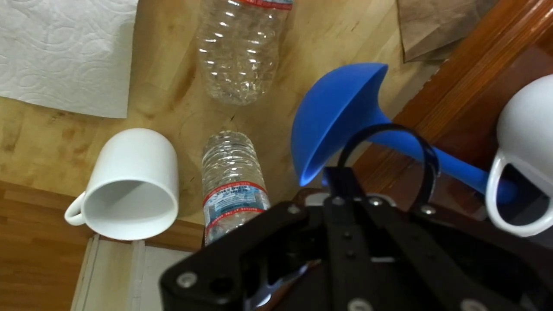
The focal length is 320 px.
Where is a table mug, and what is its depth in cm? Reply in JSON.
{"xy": [125, 205], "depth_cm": 33.4}
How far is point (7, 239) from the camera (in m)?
1.579
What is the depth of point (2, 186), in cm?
139.4
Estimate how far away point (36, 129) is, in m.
0.326
